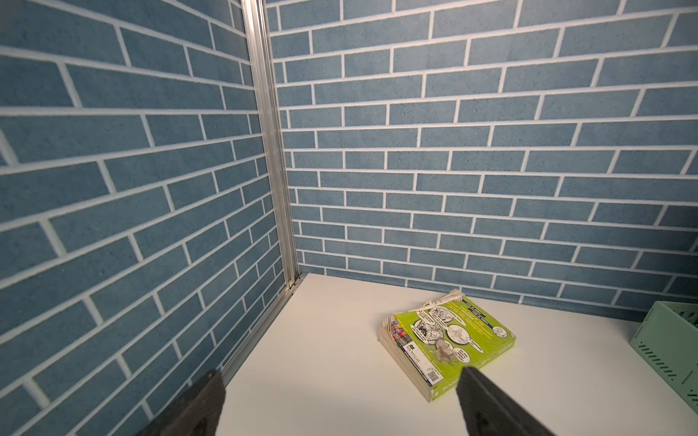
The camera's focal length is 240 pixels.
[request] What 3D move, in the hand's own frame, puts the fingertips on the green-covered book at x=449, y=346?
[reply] Move 171 mm right, 236 mm down and 208 mm forward.
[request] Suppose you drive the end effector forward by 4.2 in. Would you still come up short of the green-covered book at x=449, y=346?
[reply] Yes.
